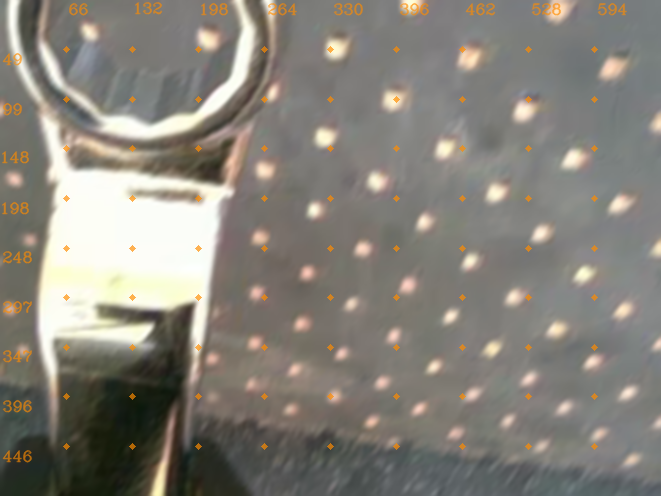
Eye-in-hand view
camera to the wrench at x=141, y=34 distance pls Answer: Its depth is about 7.1 inches.
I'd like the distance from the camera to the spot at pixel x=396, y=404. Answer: It's 11.8 inches away.
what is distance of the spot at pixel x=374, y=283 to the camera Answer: 9.8 inches.
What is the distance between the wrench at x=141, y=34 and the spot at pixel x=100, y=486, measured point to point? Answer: Approximately 4.7 inches.
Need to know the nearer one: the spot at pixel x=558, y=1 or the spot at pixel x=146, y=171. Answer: That's the spot at pixel x=146, y=171.
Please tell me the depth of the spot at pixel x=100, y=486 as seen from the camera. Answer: That's 3.3 inches.
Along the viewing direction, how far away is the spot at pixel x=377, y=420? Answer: Somewhere near 12.3 inches.
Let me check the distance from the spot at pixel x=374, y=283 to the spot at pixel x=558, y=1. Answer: About 3.8 inches apart.
